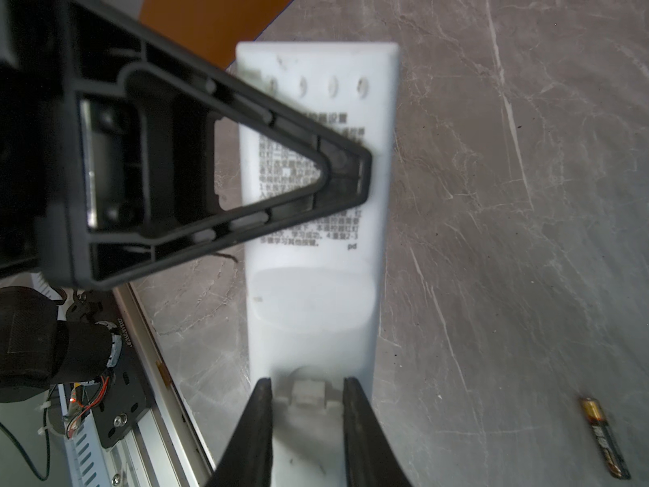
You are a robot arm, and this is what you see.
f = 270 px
### Find the distance between pixel x=627, y=152 and the camera.
a) 258 millimetres b) 391 millimetres
a

### Which one is farther, camera-wise: pixel x=160, y=361 or pixel x=258, y=411?
a) pixel x=160, y=361 b) pixel x=258, y=411
a

### Tell me the distance between pixel x=99, y=359 and pixel x=527, y=279.
a) 456 millimetres b) 213 millimetres
a

### Please report the distance between the lens and pixel x=378, y=411.
a) 531 millimetres b) 246 millimetres c) 2470 millimetres d) 1145 millimetres
b

### please estimate depth for pixel x=527, y=279
a) 688 millimetres b) 413 millimetres c) 248 millimetres d) 1148 millimetres
c

### For my depth test, please say which of pixel x=306, y=335 and pixel x=99, y=359 is the farther object.
a) pixel x=99, y=359 b) pixel x=306, y=335
a

